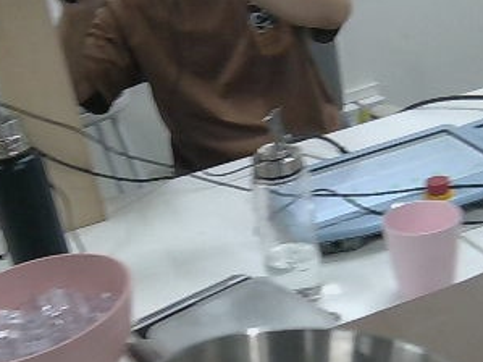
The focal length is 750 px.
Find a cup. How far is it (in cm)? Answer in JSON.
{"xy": [419, 230], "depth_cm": 77.2}
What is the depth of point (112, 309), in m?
0.729
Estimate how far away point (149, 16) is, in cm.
146.5
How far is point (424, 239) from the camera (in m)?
0.708
